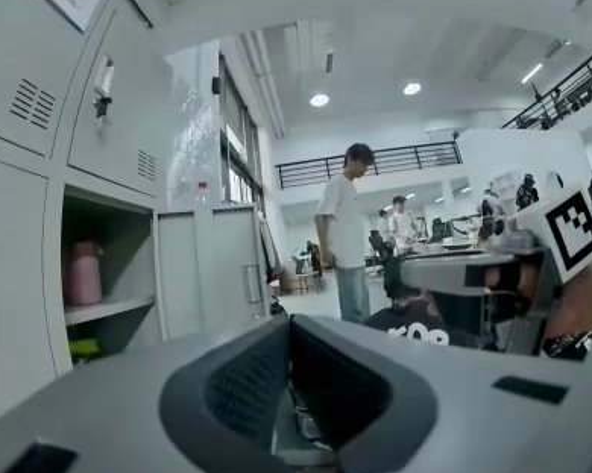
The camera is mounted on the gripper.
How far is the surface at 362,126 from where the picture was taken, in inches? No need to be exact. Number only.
232
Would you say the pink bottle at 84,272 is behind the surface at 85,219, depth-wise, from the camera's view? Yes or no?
no
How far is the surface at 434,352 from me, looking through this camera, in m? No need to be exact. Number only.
0.07
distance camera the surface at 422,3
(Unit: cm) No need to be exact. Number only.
89
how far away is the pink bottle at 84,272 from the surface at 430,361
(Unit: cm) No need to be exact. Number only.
59
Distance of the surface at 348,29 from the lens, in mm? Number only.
3208
